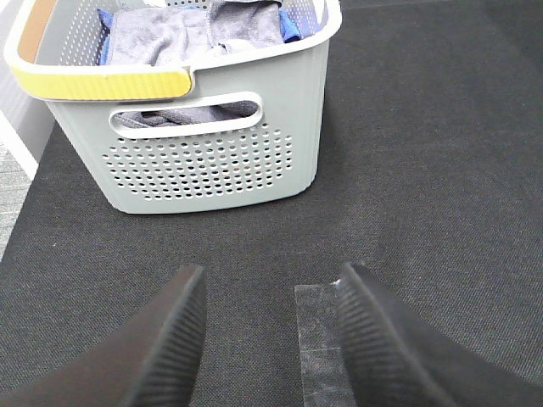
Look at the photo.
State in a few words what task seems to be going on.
handling laundry
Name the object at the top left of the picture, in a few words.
a grey plastic laundry basket
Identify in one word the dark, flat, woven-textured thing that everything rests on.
fabric
What depth would a depth sensor at the camera report for the towel at <170, 35>? Reply in plain English.
I'd say 51.7 cm.
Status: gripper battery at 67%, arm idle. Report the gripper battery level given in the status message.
67%
